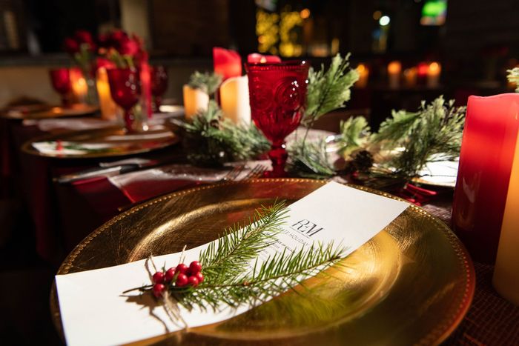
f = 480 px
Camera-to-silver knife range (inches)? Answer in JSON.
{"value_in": 25.3}
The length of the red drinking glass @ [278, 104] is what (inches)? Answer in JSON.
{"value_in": 5.6}
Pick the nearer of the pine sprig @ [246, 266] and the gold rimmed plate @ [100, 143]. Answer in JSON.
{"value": "pine sprig"}
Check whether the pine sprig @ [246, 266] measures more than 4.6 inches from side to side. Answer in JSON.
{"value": false}
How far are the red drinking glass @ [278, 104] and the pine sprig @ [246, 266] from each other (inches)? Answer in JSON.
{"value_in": 10.3}
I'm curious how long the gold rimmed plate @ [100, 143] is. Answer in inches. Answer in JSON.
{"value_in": 10.5}
